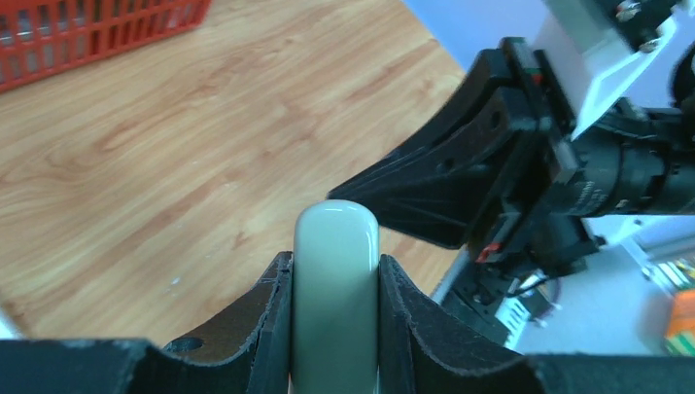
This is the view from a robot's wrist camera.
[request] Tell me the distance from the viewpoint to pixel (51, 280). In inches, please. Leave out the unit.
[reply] 13.6
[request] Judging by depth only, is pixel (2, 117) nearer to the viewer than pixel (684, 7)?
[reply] no
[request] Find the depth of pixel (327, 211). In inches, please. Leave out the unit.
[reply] 4.8
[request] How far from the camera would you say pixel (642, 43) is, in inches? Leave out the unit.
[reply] 5.6
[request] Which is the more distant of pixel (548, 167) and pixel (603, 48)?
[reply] pixel (548, 167)
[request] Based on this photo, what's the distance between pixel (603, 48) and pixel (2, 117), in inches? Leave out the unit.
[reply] 18.3
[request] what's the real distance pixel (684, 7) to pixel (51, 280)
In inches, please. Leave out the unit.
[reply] 17.1
